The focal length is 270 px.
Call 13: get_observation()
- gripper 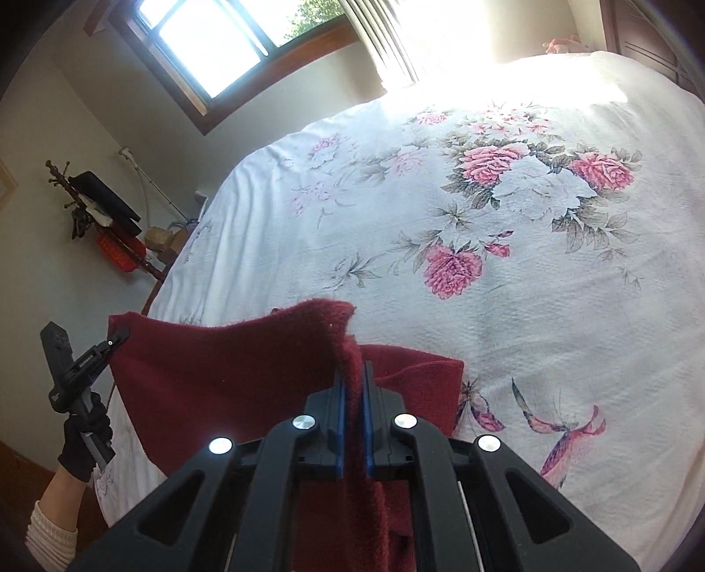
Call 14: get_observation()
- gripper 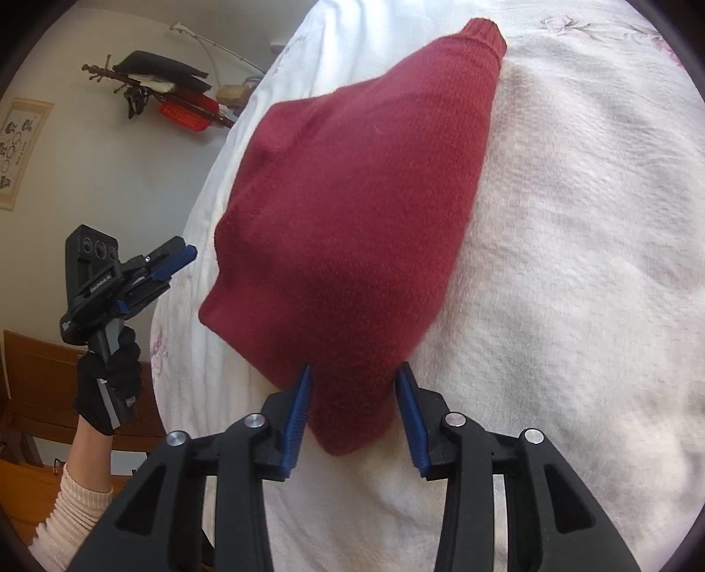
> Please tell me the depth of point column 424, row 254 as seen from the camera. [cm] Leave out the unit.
12.2
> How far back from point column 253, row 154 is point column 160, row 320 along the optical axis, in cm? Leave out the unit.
32.6
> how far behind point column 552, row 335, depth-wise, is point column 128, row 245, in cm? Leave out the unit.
138.6
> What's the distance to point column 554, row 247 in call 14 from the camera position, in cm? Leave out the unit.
10.6
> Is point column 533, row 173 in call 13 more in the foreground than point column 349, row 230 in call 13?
yes
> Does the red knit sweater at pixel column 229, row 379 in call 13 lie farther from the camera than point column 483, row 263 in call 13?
no
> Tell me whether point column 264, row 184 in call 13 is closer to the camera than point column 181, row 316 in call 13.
no
